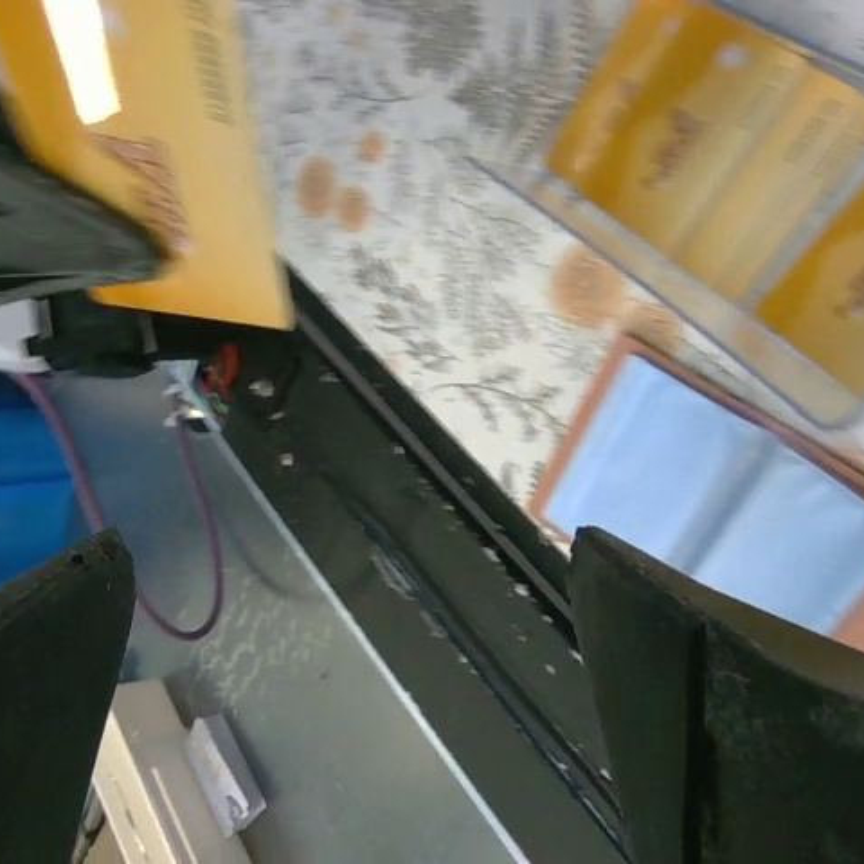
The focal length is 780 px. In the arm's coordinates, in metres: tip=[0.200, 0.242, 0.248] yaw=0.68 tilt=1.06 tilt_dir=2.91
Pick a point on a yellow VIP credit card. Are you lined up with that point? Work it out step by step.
Yellow VIP credit card: pixel (126, 103)
Spot straight below the gripper: (805, 436)
Gap right in the image ≈ -0.040 m
Gap up in the image ≈ 0.085 m
Image right, in the arm's axes = (cos(yaw), sin(yaw)) = (cos(0.68), sin(0.68)) = (0.778, 0.629)
Image up, in the arm's axes = (-sin(yaw), cos(yaw)) = (-0.629, 0.778)
Move = gap right × image right + gap up × image up = -0.040 × (0.778, 0.629) + 0.085 × (-0.629, 0.778) = (-0.085, 0.041) m
Goal = tip + move = (0.200, 0.242) + (-0.085, 0.041) = (0.115, 0.283) m
Distance to move = √((-0.085)² + 0.041²) = 0.094 m
Lined up (within 0.02 m)? 0.094 ≥ 0.02, so no
